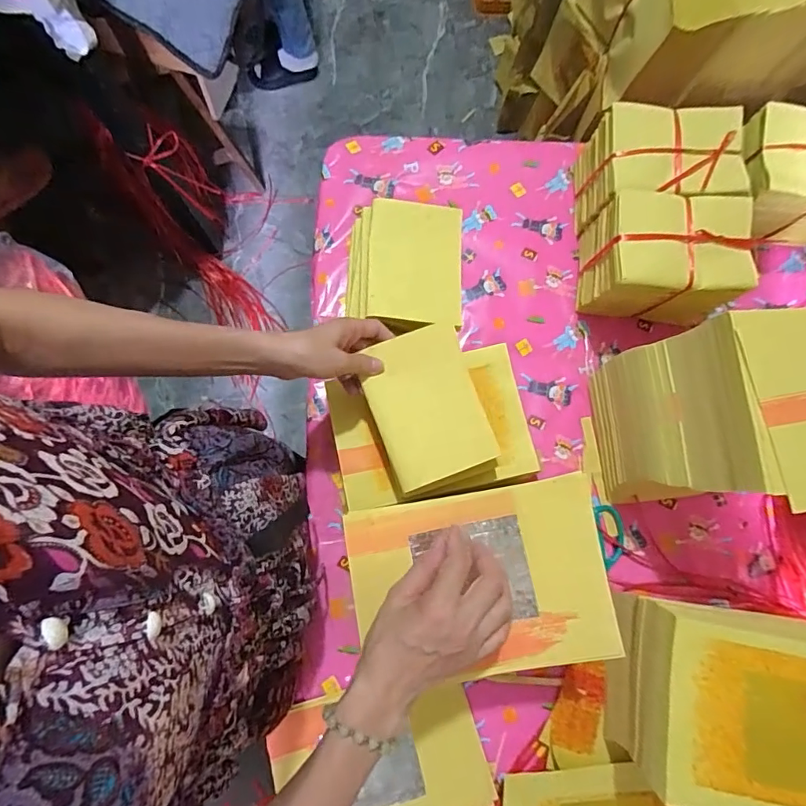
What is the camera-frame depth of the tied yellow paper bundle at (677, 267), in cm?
63.0
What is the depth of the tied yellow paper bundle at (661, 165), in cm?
65.2
